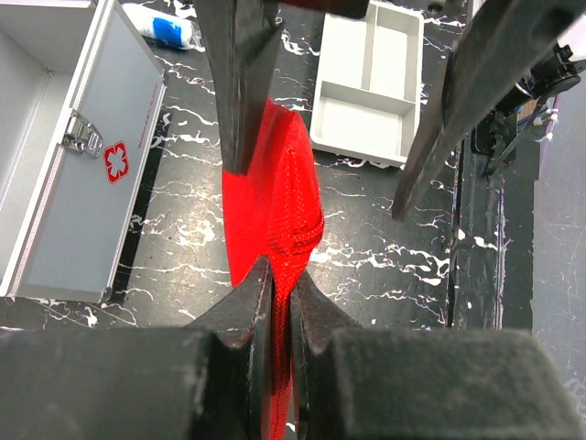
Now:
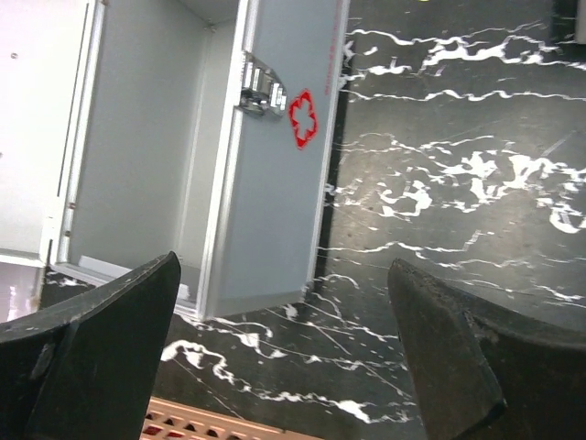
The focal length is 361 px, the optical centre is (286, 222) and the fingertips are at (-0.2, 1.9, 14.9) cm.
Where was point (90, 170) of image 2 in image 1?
out of view
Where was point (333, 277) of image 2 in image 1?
[134, 290]
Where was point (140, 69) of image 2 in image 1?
out of view
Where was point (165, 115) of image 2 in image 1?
out of view
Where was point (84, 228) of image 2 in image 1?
out of view
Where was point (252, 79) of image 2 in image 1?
[74, 128]
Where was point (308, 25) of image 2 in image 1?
[128, 98]
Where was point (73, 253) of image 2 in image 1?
out of view
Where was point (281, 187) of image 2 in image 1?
[91, 208]
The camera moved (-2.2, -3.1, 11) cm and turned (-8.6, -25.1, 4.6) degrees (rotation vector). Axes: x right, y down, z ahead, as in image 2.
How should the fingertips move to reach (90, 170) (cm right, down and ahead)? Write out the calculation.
Same point in image 1: out of view, so can't triangulate
Estimated depth ≈ 27.4 cm
Right of the camera ≈ -15.1 cm
Down from the camera ≈ -3.9 cm
Offset = (right, down, depth) − fingertips = (-15.1, -3.9, 27.4) − (-0.2, 1.9, 14.9) = (-14.9, -5.8, 12.5) cm
Between the fingers? no
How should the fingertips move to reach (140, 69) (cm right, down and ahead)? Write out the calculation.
Same point in image 1: out of view, so can't triangulate
Estimated depth ≈ 30.2 cm
Right of the camera ≈ -12.4 cm
Down from the camera ≈ -13.0 cm
Offset = (right, down, depth) − fingertips = (-12.4, -13.0, 30.2) − (-0.2, 1.9, 14.9) = (-12.2, -14.9, 15.3) cm
Between the fingers? no
